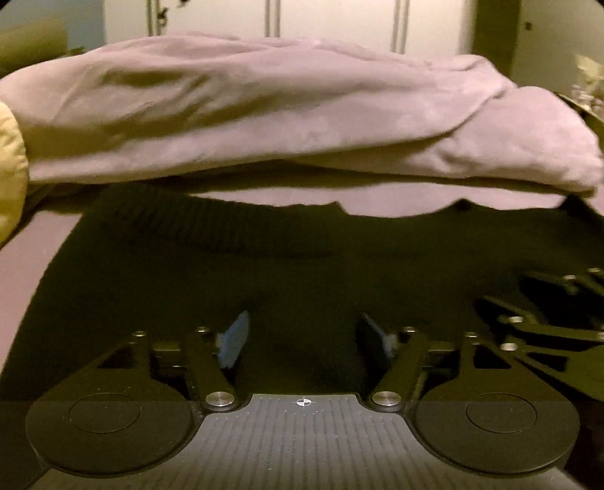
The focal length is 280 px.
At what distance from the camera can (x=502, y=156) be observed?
31.4 centimetres

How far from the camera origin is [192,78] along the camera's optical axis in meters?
0.251

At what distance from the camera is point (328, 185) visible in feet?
1.072

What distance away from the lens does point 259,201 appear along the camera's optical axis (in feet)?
0.989

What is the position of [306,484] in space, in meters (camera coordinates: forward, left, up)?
(0.037, 0.000, -0.043)

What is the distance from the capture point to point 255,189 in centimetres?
31.5

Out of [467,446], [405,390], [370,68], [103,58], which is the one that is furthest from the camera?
[370,68]

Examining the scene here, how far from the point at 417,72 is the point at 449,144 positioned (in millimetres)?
140

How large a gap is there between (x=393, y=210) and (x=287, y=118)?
158 mm

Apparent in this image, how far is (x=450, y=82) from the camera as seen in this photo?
365 millimetres

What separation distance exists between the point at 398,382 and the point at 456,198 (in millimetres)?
314

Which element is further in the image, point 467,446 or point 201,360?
point 201,360

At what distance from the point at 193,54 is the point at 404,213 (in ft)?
1.030

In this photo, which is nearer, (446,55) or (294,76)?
(294,76)

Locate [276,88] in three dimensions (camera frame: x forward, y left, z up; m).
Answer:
(0.275, 0.033, 0.180)

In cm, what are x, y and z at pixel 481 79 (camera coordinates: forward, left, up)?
(43.7, -38.5, 37.0)

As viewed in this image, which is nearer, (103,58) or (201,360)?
(201,360)

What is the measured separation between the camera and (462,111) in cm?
33.2

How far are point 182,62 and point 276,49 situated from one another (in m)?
0.129

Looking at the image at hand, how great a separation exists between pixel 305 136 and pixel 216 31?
1741 mm

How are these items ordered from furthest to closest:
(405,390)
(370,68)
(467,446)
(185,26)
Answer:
(185,26), (370,68), (405,390), (467,446)

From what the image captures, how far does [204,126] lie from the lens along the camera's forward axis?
0.922 ft

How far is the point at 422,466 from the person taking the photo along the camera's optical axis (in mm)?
38
